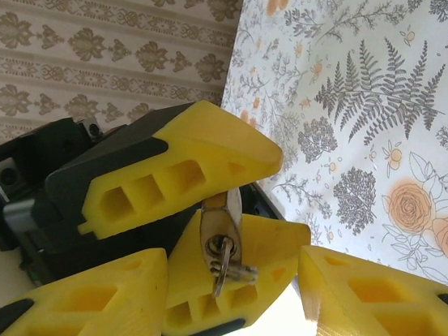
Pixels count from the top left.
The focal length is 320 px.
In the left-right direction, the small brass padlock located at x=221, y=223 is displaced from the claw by 4 mm left.
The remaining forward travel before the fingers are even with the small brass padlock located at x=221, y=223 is 6 mm.
